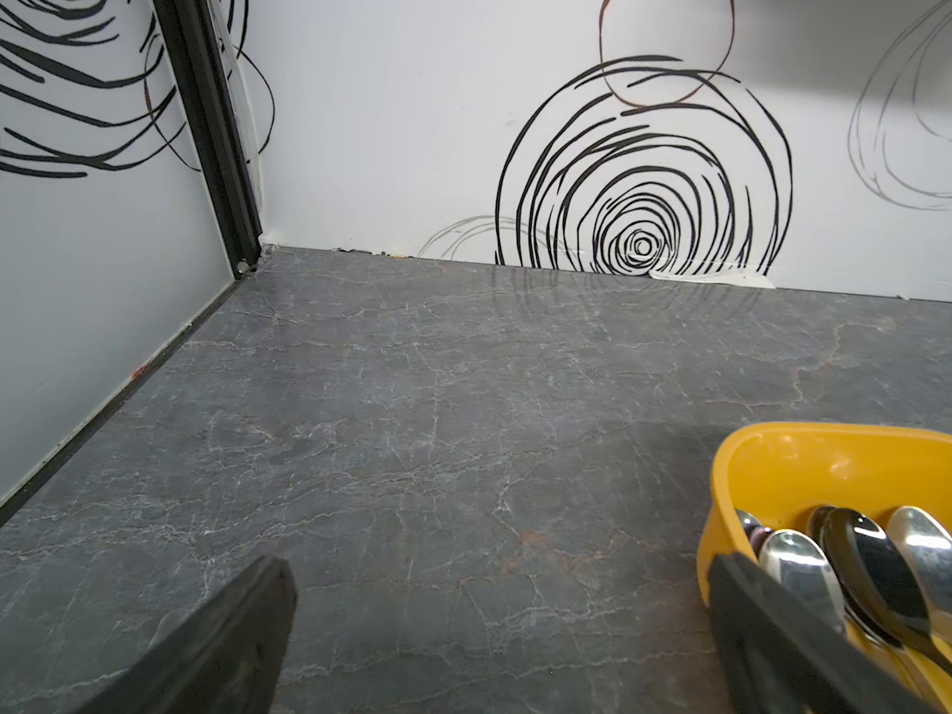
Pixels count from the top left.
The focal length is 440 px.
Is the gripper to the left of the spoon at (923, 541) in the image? yes
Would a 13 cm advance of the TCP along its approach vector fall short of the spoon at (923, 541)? no
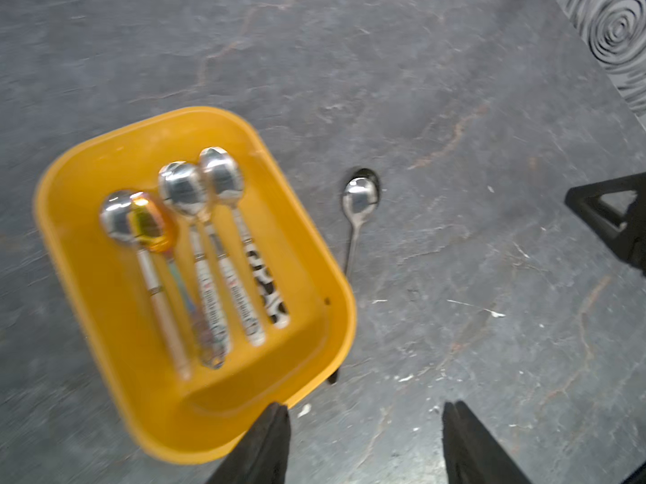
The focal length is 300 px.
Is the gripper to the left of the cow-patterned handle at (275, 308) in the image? no
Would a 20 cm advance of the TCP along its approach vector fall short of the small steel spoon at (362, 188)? yes
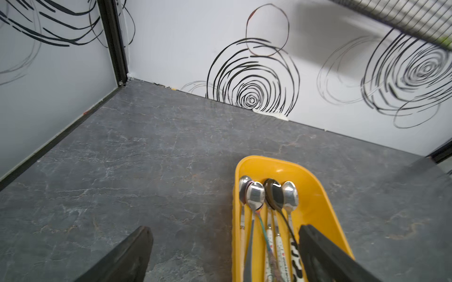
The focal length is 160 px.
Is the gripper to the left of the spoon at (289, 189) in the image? yes
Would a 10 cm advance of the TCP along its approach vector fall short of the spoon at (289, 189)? yes
